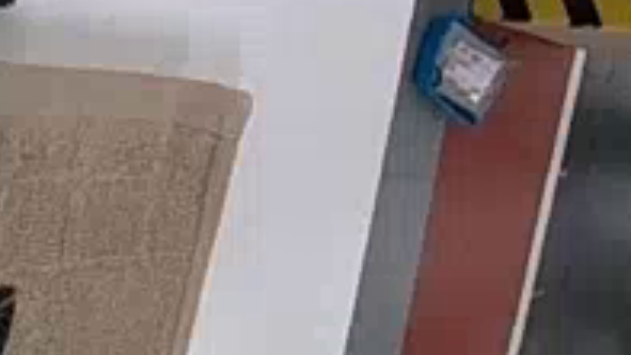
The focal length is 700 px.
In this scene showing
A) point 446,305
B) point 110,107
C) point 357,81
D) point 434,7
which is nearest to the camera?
point 110,107

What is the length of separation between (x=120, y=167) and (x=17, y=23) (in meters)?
0.058

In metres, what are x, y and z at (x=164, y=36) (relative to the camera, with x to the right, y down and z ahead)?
(-0.057, -0.053, 0.256)

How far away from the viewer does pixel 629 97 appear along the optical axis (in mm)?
3241

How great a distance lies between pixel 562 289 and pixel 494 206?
93.3 cm

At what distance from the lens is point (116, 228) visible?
9.50 inches

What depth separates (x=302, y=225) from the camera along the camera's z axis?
1.117 ft

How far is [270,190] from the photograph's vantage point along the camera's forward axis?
12.51 inches

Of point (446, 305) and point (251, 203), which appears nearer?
point (251, 203)

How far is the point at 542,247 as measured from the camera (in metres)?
2.841

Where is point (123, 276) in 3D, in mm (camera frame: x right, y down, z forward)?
(-70, 36, 249)

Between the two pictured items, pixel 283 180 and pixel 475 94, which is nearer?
pixel 283 180

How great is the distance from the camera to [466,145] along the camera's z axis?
2.160 metres

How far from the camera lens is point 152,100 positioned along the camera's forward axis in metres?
0.232

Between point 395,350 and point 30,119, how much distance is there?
6.626ft

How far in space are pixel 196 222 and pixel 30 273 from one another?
0.215 ft

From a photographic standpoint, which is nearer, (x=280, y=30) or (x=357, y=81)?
(x=280, y=30)

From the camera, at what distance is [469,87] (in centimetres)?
186.3

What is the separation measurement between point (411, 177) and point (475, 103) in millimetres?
268

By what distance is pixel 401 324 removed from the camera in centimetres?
211.6

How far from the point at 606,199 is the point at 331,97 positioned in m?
3.291

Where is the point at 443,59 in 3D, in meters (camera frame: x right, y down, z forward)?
(0.329, -0.310, 1.813)

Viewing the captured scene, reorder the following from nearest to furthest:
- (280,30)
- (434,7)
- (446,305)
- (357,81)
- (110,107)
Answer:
(110,107), (280,30), (357,81), (434,7), (446,305)
